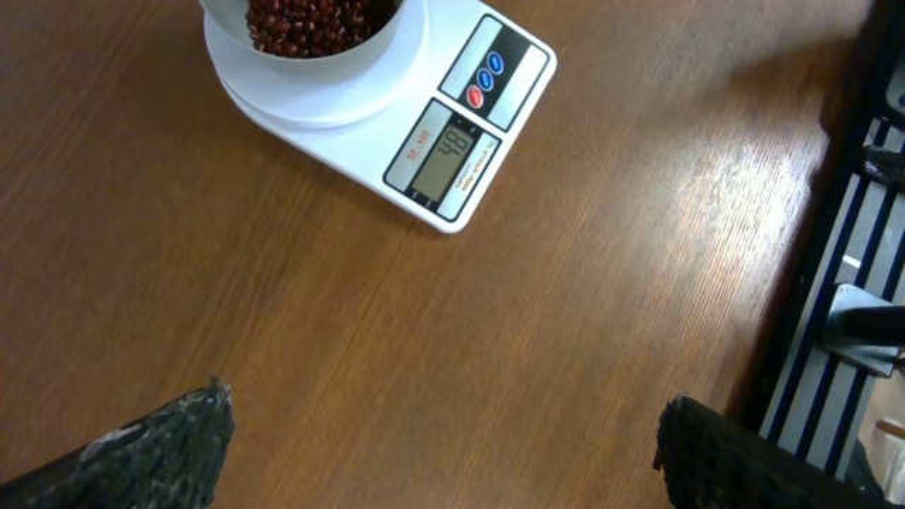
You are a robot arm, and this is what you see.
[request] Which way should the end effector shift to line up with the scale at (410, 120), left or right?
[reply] left
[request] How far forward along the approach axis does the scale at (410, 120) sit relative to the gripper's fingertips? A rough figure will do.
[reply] 24 cm
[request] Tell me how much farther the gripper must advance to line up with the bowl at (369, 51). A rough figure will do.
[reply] 21 cm
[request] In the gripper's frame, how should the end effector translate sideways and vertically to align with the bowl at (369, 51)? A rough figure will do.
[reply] left by 5 cm / up by 6 cm
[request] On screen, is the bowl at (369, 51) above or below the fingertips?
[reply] above
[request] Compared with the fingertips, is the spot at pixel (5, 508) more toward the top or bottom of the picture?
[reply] bottom
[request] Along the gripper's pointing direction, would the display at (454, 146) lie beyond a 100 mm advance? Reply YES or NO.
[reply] YES
